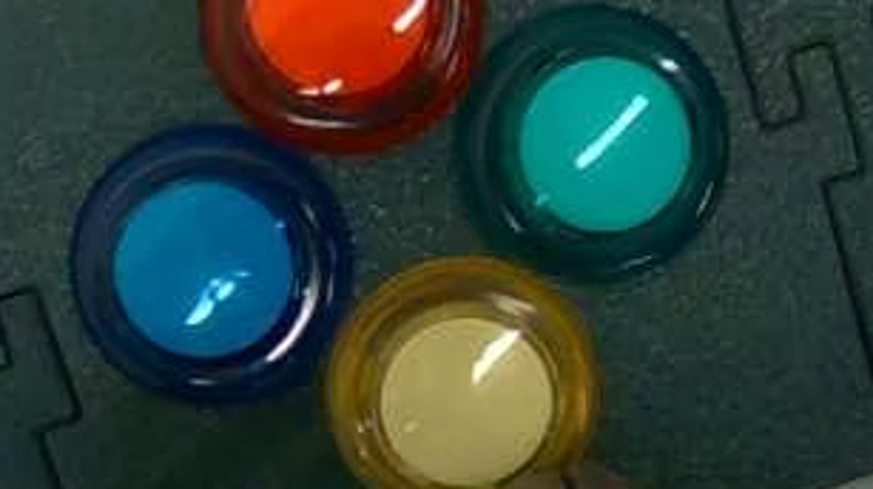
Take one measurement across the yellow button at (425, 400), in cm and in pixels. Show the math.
Real span ~ 3.3 cm
Edge pixels: (336, 446), (582, 322)
Span in pixels = sqrt((582 - 336)**2 + (446 - 322)**2) = 275 px
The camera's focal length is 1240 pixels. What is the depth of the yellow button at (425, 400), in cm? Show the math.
Distance = focal length * real span / span in pixels = 1240 * 3.3 / 275 = 14.9 cm
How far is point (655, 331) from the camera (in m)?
0.15
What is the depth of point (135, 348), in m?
0.14
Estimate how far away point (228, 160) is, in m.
0.14
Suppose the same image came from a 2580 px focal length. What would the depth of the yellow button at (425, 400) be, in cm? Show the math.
Distance = focal length * real span / span in pixels = 2580 * 3.3 / 275 = 31.0 cm
